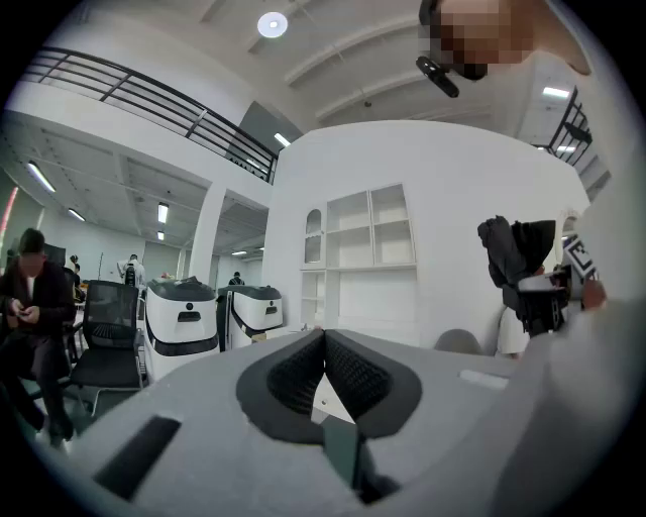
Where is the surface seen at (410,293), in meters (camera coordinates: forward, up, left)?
(1.087, -0.299, -0.688)

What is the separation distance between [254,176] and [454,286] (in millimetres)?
2875

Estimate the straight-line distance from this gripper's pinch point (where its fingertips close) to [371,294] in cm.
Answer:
125.4

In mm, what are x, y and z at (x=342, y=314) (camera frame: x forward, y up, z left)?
(1363, -553, -185)

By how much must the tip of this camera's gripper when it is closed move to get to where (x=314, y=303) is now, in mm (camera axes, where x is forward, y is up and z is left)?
(1388, -432, 93)

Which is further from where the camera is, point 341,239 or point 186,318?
point 341,239

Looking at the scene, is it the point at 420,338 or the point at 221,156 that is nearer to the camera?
the point at 420,338

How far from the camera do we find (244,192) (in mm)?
2053

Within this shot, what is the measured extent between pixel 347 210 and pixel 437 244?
0.89 metres

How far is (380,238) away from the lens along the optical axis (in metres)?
1.25

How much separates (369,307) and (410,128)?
6.560 feet

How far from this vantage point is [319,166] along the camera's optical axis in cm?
195.0

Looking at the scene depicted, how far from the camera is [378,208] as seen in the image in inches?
53.26

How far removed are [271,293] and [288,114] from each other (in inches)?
170.89

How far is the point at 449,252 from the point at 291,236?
172.2 centimetres

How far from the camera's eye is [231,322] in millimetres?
1295

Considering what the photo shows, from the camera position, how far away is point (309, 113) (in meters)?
3.74

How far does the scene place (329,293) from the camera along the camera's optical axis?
50.04 inches

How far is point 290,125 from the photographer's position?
10.740ft

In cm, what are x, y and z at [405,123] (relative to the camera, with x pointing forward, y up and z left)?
(135.0, 157.7, -98.4)

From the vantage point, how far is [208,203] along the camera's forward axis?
1621 millimetres

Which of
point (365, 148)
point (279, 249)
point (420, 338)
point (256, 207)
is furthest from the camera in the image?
point (256, 207)

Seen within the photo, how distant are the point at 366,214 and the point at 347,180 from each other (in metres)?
0.54

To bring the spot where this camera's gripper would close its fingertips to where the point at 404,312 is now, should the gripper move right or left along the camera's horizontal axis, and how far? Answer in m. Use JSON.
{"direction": "right", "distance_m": 0.634}

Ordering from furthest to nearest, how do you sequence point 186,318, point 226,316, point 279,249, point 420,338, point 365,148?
point 279,249 → point 365,148 → point 226,316 → point 420,338 → point 186,318

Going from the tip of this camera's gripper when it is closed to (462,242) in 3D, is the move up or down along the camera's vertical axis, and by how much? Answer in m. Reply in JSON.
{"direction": "up", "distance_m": 0.151}

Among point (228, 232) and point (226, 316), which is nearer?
point (226, 316)
